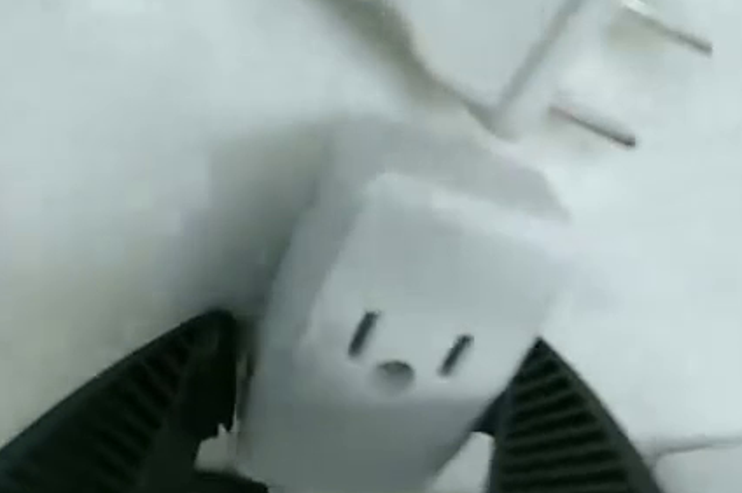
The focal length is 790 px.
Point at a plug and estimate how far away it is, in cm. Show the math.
Pixel: (426, 266)
Endpoints: (275, 280), (504, 384)
Apparent size = √((504 − 275)² + (384 − 280)²) = 252 px
Physical size ≈ 3.2 cm
Depth = focal length × physical size / apparent size = 790 × 3.2 / 252 = 10.0 cm
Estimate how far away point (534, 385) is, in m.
0.103
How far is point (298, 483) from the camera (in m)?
0.113
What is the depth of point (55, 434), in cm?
9.5
